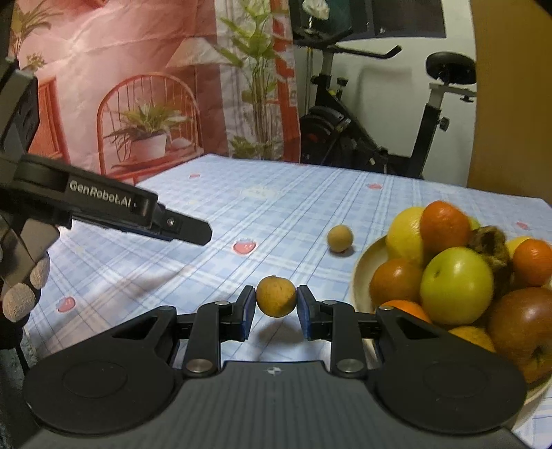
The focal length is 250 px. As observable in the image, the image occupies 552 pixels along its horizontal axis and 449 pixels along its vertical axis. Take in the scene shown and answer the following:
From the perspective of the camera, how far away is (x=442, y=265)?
0.116m

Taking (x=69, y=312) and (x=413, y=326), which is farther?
(x=69, y=312)

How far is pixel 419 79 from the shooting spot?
93.7 cm

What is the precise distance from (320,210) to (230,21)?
3.184 feet

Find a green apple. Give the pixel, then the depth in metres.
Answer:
(457, 287), 0.103 metres

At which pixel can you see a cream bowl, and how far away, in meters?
(361,276), 0.176 meters

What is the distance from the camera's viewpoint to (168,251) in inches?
10.68

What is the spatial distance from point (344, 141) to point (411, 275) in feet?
3.616

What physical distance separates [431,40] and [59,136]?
1559 mm

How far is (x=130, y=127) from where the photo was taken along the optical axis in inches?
30.54

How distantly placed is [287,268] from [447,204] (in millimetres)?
148

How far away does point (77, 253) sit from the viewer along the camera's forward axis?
0.912 ft

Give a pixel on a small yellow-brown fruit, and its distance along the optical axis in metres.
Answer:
[276, 298], 0.122 metres

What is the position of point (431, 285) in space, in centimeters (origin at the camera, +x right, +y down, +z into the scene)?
(8.6, 3.3, 11.8)

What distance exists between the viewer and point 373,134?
1.271 meters

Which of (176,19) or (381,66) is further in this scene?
(381,66)

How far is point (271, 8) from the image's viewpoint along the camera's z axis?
0.869m

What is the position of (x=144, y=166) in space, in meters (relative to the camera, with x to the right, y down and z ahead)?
(-0.465, -0.217, 0.860)

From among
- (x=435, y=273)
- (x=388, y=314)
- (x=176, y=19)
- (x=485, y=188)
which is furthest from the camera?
(x=176, y=19)

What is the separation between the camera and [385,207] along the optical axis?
33.1cm
